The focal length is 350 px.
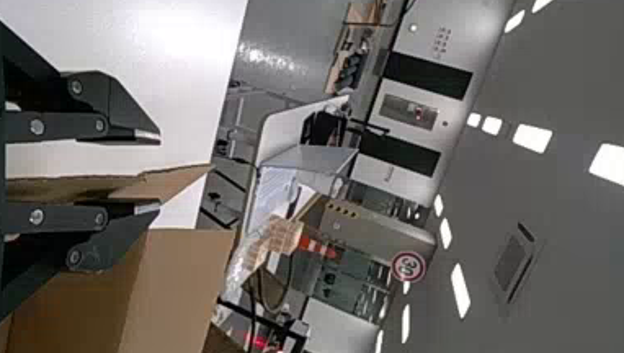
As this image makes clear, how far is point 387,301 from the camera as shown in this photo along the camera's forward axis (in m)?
9.783

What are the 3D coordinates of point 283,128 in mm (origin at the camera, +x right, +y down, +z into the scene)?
(-95, -160, 1169)

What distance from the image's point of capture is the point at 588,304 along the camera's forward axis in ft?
8.479

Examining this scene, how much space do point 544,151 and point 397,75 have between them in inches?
199.34

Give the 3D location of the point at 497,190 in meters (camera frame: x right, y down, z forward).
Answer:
(2.709, 0.201, 5.224)

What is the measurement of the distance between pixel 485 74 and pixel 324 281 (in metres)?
6.735

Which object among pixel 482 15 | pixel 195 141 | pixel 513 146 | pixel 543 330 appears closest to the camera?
pixel 195 141

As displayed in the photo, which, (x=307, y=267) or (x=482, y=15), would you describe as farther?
(x=307, y=267)

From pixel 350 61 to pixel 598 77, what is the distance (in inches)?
107.64

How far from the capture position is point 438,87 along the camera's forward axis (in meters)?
8.482

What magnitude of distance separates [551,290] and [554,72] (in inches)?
119.25

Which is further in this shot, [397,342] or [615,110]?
[397,342]

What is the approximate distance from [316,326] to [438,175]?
5323 millimetres

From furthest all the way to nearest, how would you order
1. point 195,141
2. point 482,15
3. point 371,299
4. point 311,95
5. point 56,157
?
point 371,299, point 482,15, point 311,95, point 195,141, point 56,157

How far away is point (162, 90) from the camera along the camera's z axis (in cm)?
37.9

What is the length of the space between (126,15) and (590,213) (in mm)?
3591

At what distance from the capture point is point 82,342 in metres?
0.249

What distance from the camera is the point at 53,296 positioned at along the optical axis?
0.257m

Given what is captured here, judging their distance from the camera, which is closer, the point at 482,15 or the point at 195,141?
the point at 195,141

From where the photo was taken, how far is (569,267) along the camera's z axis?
116.29 inches

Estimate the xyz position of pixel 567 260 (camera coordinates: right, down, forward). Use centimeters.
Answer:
(213.6, 70.4, 299.7)

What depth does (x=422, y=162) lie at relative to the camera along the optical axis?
892.2 cm

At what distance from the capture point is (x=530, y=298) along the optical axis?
11.081 feet
